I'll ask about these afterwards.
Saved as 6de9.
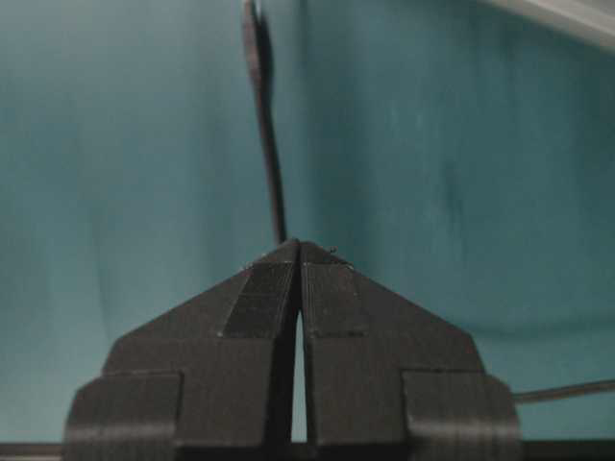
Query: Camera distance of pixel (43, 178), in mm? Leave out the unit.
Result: 376
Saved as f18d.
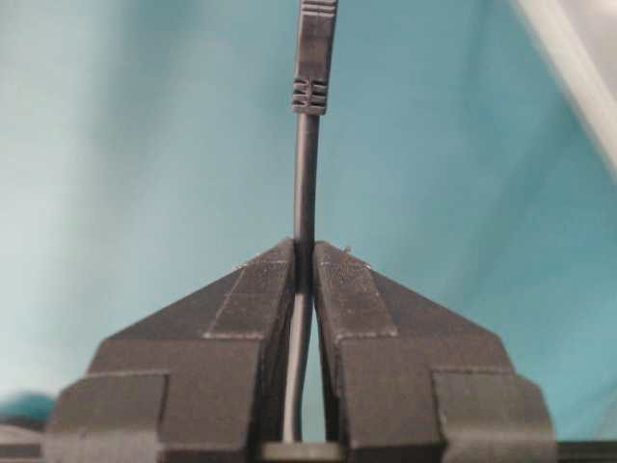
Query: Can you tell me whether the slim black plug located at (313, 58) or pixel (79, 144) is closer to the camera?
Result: slim black plug located at (313, 58)
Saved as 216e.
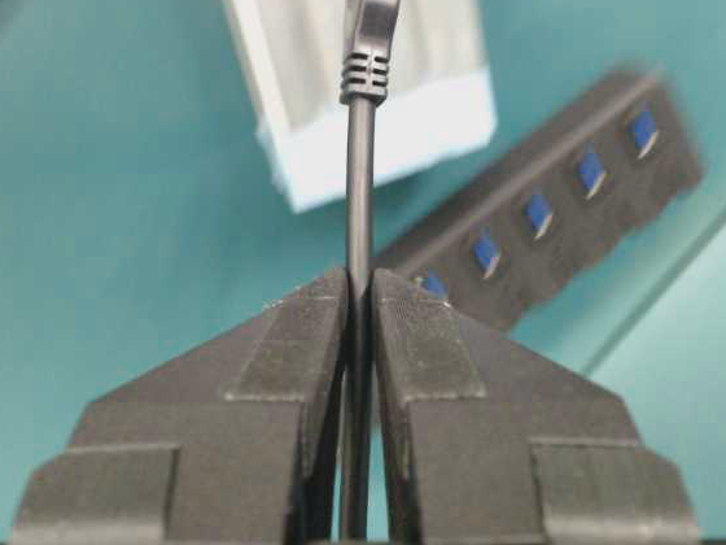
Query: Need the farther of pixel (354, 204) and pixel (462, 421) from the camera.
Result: pixel (354, 204)
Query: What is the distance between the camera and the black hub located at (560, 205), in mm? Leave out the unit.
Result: 263
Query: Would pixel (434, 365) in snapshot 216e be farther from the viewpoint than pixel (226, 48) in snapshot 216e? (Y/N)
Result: N
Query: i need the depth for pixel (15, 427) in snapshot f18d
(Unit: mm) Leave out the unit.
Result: 385
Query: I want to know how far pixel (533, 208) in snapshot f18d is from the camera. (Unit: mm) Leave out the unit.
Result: 315
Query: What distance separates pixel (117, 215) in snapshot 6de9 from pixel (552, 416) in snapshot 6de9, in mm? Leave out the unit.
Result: 269
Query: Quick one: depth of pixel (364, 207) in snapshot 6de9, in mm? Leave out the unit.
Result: 346
